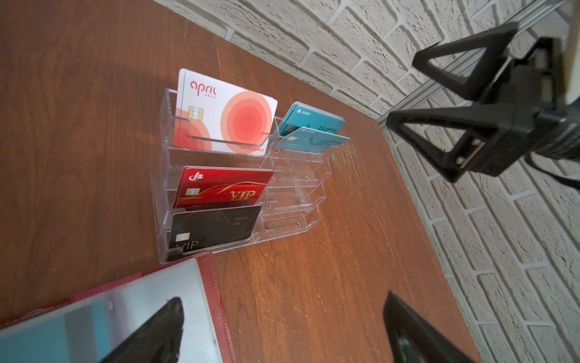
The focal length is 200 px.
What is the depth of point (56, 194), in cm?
16.3
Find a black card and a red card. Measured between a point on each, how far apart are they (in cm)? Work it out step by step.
Black card: pixel (202, 228), depth ≈ 18.6 cm
Red card: pixel (208, 185), depth ≈ 17.8 cm
Difference across the image ≈ 3.7 cm
Depth difference = 18.6 - 17.8 = 0.8 cm
Distance = sqrt(difference across the image^2 + depth difference^2) = sqrt(3.7^2 + 0.8^2) = 3.8 cm
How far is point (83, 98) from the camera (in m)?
0.202
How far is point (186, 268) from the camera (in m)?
0.181
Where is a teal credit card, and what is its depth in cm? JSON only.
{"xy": [309, 140], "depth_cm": 23.7}
